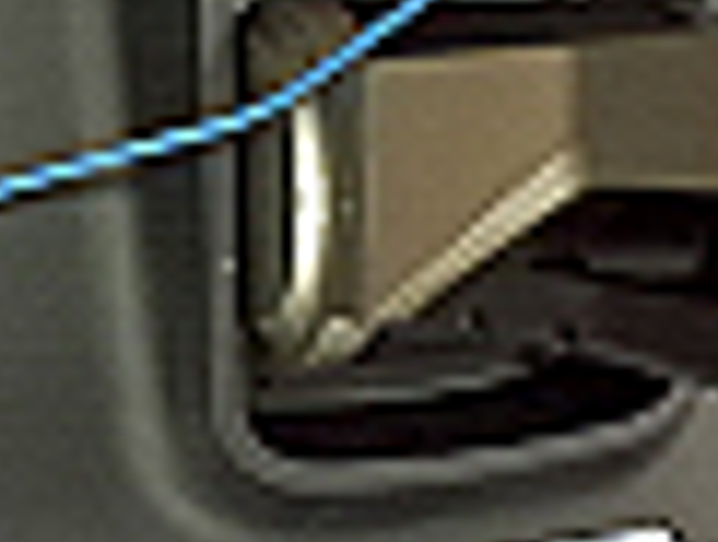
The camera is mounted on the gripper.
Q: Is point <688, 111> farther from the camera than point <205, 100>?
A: no
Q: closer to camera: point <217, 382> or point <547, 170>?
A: point <547, 170>
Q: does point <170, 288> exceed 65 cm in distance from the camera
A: no
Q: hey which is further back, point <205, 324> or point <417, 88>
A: point <205, 324>
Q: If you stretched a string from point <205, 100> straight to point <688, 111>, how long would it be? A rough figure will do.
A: 19 cm
